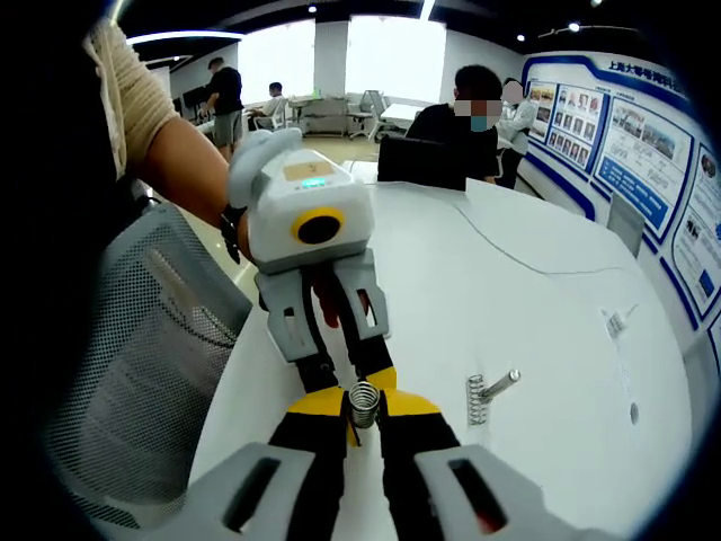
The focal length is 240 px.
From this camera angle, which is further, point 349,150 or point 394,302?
point 349,150

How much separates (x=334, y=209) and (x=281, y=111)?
164.46 inches

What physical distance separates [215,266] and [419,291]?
0.246 m

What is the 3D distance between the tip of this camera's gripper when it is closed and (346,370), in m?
0.100

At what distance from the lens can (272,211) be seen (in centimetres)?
10.1

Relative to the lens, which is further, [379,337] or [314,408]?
[379,337]

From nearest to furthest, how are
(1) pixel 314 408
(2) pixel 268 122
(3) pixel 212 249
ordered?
1. (1) pixel 314 408
2. (3) pixel 212 249
3. (2) pixel 268 122

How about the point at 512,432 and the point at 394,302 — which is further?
the point at 394,302

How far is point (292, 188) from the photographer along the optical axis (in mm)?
100

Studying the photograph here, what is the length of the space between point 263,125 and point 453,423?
13.615 feet

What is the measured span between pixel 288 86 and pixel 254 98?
78.2 centimetres

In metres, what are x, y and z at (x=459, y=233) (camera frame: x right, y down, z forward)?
(0.168, -0.081, 0.395)

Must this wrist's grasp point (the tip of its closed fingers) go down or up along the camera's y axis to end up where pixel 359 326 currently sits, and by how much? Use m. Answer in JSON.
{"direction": "up", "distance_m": 0.032}

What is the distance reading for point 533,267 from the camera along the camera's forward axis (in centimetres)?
34.5

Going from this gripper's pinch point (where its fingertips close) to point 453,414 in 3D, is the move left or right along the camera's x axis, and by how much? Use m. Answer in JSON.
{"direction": "right", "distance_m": 0.080}

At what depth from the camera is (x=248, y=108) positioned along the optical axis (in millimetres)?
2834

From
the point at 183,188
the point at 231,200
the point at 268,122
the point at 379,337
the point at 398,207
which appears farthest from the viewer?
the point at 268,122

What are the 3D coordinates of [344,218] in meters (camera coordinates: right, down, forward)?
(-0.011, -0.032, 0.120)

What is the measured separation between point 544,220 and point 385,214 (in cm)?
45.1

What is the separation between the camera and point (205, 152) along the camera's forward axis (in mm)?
177

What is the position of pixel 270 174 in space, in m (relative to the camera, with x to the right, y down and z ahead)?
(-0.048, -0.054, 0.107)

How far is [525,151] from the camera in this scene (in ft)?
5.392

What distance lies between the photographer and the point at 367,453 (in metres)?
0.163

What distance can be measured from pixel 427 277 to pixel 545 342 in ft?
0.630

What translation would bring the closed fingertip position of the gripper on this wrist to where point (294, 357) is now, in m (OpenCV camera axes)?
(-0.046, -0.014, 0.008)

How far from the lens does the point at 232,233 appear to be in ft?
0.604

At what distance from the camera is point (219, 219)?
20.0 centimetres
